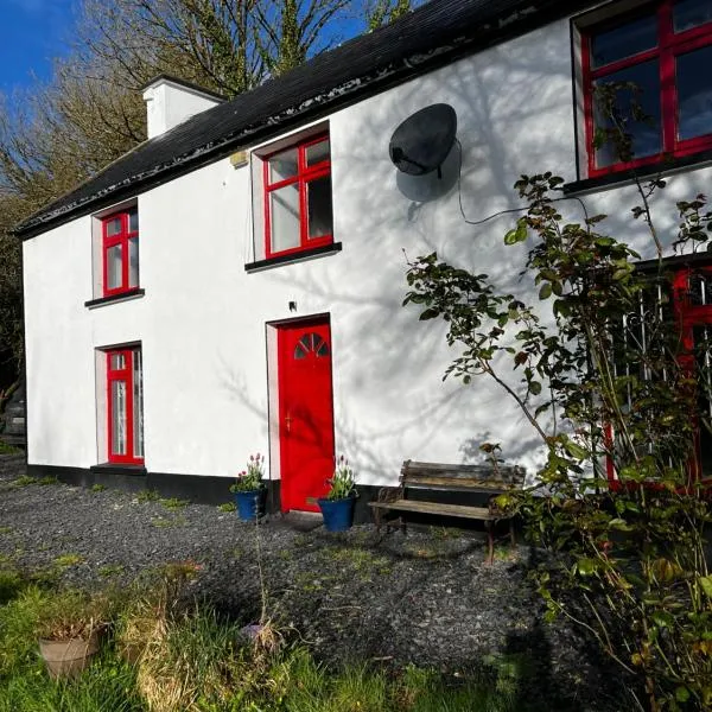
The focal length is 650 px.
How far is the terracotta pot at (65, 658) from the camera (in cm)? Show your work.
Edges: (40, 656), (99, 647)
Physical span: about 32.6 cm
Span in pixels = sqrt((99 - 40)^2 + (656 - 647)^2) = 60 px
Depth = focal length * physical span / span in pixels = 650 * 32.6 / 60 = 353.2 cm
